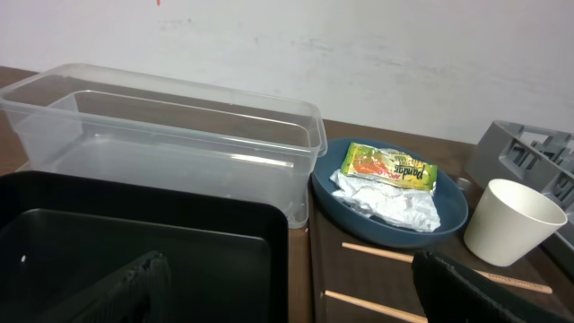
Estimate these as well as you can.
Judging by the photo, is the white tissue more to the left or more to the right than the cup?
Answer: left
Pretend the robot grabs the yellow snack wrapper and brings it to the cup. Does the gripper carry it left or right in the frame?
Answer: right
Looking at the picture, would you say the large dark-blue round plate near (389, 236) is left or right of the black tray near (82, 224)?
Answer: right
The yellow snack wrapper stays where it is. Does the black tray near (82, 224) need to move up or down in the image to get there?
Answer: up
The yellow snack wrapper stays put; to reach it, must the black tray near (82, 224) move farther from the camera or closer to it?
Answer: farther
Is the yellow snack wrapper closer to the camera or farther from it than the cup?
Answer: farther
